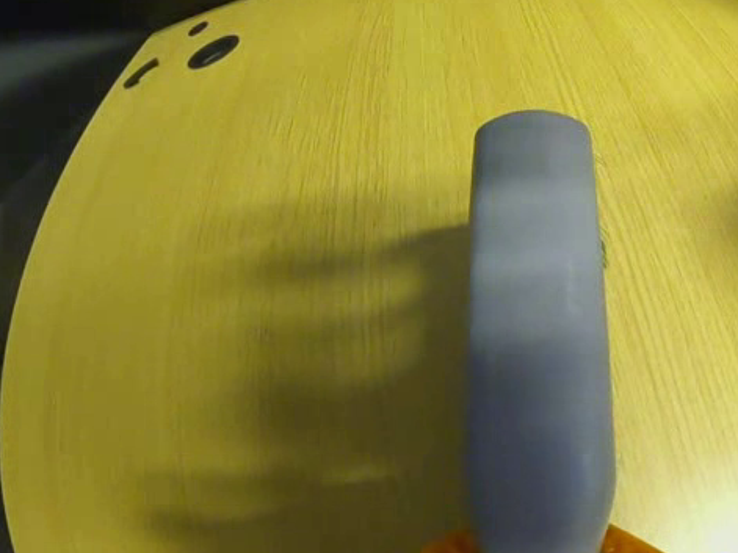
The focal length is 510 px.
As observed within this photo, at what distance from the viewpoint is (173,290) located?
0.898ft

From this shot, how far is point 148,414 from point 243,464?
0.070 meters

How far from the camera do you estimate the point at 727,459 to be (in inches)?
5.53

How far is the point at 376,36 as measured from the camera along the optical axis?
33.1 centimetres

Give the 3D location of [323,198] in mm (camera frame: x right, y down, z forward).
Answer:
(-26, -46, 264)

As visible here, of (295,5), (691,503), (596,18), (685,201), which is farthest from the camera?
(295,5)

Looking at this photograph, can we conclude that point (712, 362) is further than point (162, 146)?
No

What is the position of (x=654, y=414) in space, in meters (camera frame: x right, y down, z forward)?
(0.105, 0.060, 0.160)

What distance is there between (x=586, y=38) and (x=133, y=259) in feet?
1.078

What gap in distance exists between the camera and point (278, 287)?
24.7 centimetres

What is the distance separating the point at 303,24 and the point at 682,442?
1.387ft

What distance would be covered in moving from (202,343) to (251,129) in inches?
6.37

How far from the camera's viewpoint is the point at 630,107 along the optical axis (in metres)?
0.231

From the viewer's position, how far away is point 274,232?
26.4cm

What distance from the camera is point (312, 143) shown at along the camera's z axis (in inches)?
11.38

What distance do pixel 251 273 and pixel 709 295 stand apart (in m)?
0.219

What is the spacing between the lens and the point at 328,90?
0.313 metres

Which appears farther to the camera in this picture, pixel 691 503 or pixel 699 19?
pixel 699 19

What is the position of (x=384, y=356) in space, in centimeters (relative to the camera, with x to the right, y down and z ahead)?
(0.6, 3.8, 20.8)

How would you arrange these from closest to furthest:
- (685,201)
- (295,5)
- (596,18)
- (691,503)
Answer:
1. (691,503)
2. (685,201)
3. (596,18)
4. (295,5)

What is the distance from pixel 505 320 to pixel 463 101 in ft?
0.675

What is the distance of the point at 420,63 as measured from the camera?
11.78 inches

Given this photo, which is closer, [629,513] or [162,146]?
[629,513]
